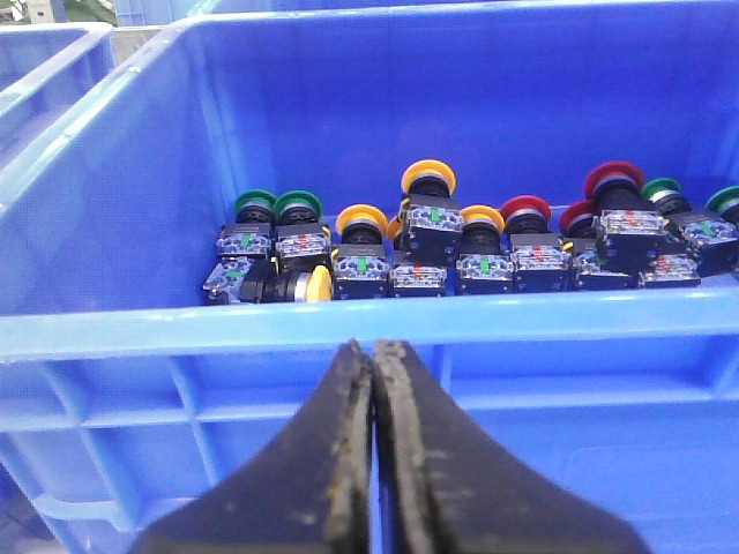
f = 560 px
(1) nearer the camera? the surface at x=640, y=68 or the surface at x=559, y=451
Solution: The surface at x=559, y=451 is nearer.
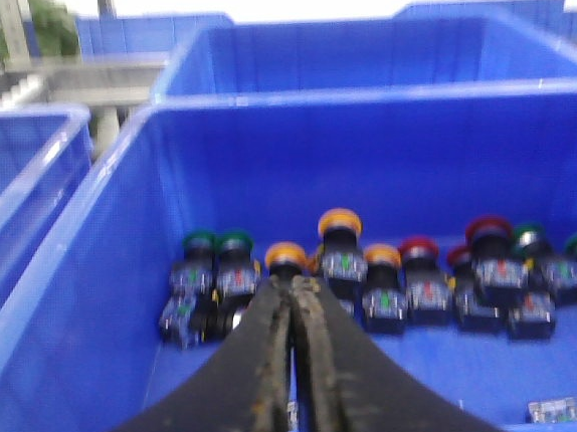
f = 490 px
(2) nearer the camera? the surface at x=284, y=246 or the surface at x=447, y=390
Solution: The surface at x=447, y=390 is nearer.
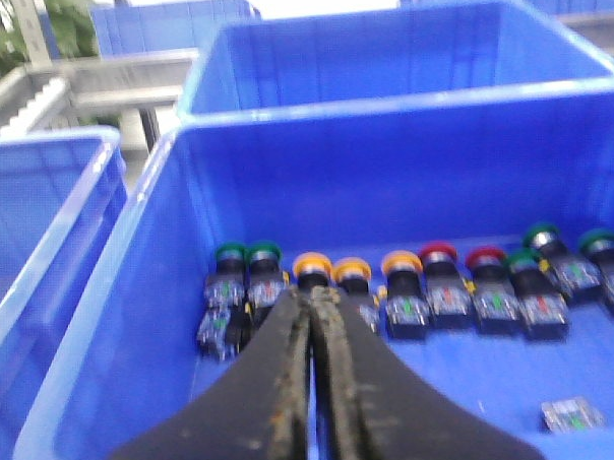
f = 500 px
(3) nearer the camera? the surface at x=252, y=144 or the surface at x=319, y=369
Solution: The surface at x=319, y=369 is nearer.
